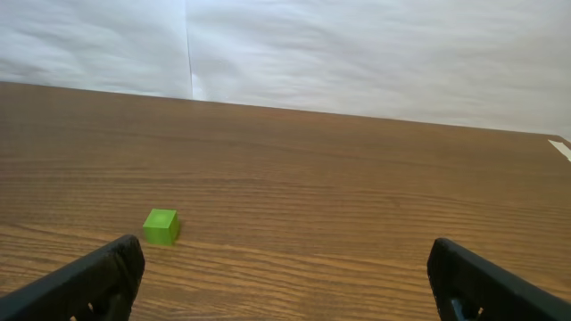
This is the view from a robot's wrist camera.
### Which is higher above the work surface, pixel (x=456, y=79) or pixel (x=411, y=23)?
It's pixel (x=411, y=23).

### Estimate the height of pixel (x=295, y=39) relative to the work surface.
It's 14.6 centimetres up.

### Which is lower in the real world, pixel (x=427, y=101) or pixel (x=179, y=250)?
Pixel (x=179, y=250) is lower.

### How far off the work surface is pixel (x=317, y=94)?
Its height is 3.9 centimetres.

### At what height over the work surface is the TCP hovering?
The drop is 16.9 centimetres.

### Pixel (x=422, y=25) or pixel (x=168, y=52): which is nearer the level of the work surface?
It's pixel (x=168, y=52).

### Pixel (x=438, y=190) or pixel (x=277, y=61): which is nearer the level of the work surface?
Pixel (x=438, y=190) is lower.

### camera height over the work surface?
It's 24.8 centimetres up.

